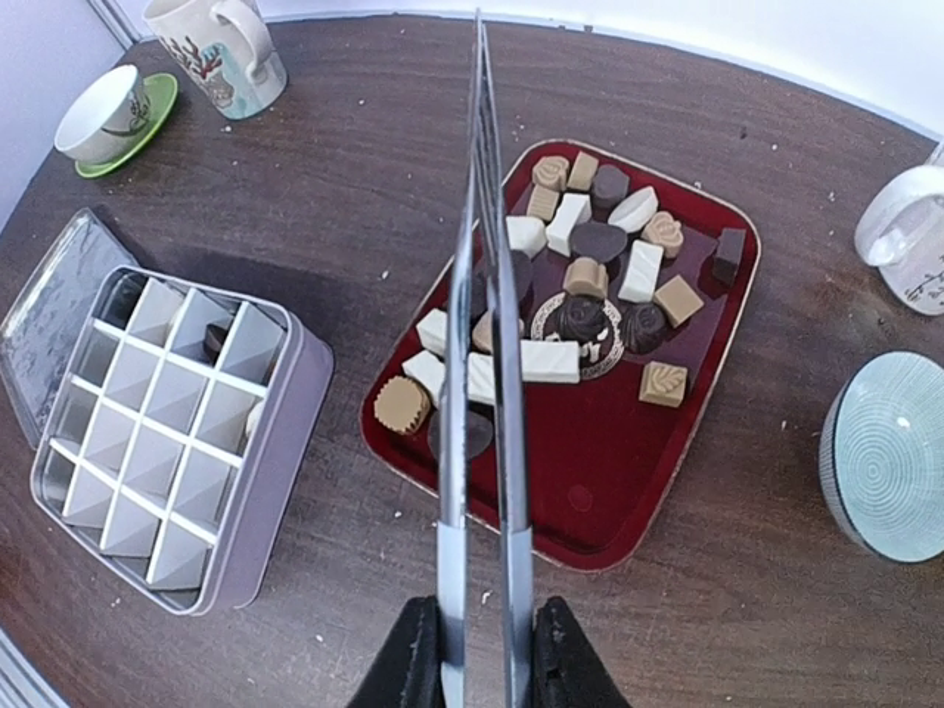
(1) Would the centre of the photo get closer to the bowl @ x=106, y=118 if the bowl @ x=106, y=118 were nudged slightly leftward?
Solution: no
(2) After a pan to centre the green saucer @ x=162, y=84 that goes twice as far as needed, on which side of centre does the green saucer @ x=162, y=84 end up, right or left?
Solution: right
(3) If the robot was trying to centre the green saucer @ x=162, y=84, did its aim overshoot to the right?
Solution: yes
(4) If the robot turned its wrist camera as little as possible so that the bowl @ x=106, y=118 ended up dead centre, would it turn right or left?
Solution: left
